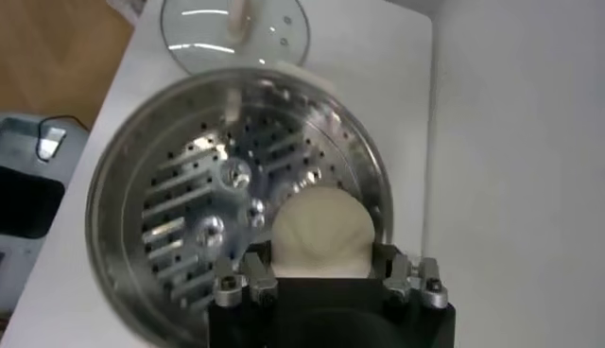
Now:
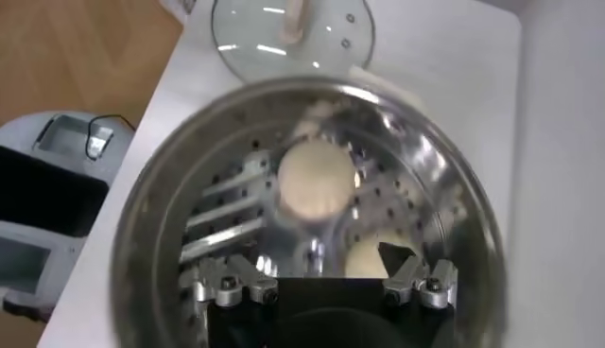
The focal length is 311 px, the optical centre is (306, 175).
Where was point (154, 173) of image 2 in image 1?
[118, 147]
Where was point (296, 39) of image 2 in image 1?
[239, 38]
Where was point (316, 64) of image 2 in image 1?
[262, 61]
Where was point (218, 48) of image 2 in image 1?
[169, 48]
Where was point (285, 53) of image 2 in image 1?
[233, 52]
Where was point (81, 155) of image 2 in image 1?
[32, 157]
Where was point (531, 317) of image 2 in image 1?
[441, 260]
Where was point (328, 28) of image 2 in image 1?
[272, 29]
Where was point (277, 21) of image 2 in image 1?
[222, 22]
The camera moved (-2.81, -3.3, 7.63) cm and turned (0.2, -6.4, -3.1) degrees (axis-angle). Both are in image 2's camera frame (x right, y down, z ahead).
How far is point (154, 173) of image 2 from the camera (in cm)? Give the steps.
Same point in image 1: (118, 147)
Lens distortion: small
Without the rotation = (118, 147) rotated by (-0.2, 6.4, 3.1) degrees = (164, 141)
Disparity in y = 141 - 173 = -32 px
Pixels from centre = 141 - 175 = -34 px
Depth = (focal length * move down - pixels from centre * move ahead) / disparity = (311 * (-3.3) - (-34) * 7.63) / (-32) = (-1026.3 - (-259.42)) / (-32) = -766.88 / (-32) = 24.0 cm
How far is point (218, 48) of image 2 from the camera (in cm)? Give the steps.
Same point in image 1: (169, 48)
Lens distortion: small
Without the rotation = (169, 48) rotated by (-0.2, 6.4, 3.1) degrees = (215, 48)
Disparity in x = 215 - 218 = -3 px, too small to triangulate
Depth ~ 50.9 cm
